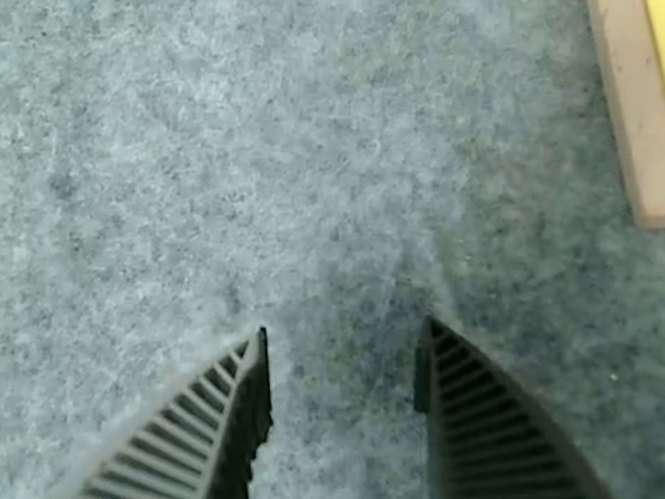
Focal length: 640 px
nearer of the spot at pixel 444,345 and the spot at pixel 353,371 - the spot at pixel 444,345
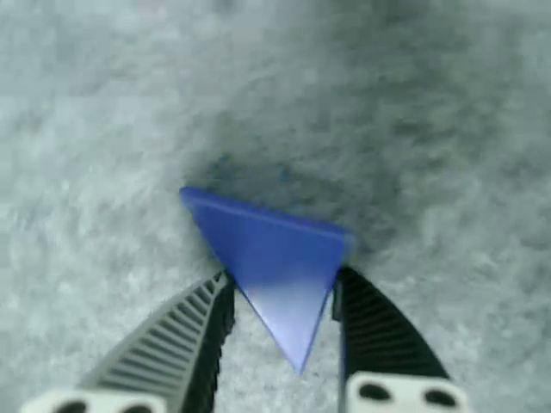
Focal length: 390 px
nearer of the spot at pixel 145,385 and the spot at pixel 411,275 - the spot at pixel 145,385
